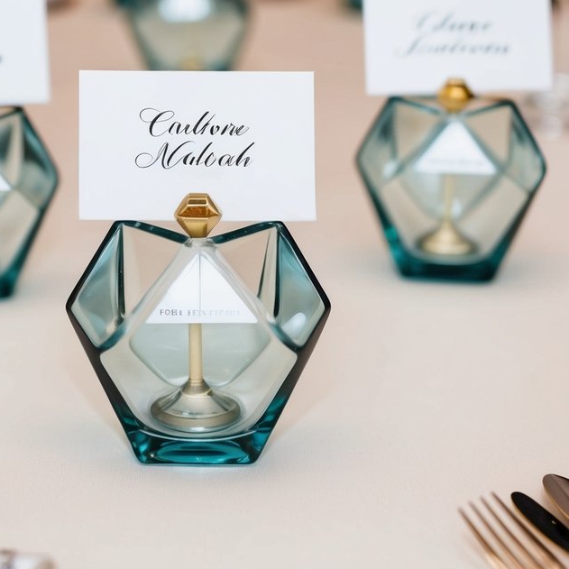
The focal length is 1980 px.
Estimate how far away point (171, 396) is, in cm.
71.6
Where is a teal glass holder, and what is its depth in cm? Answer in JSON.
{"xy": [197, 333], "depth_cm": 70.5}
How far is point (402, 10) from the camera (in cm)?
88.7
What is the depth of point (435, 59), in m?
0.89
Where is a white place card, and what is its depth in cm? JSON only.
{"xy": [197, 143], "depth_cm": 72.5}
